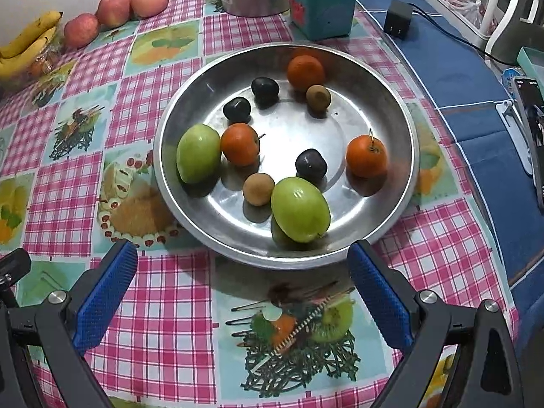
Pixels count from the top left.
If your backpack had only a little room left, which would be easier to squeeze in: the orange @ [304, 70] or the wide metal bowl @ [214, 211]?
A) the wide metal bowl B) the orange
B)
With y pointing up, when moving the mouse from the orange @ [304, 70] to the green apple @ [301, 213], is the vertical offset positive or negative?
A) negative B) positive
A)
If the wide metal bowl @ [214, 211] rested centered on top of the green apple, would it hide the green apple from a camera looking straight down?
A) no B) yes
B)
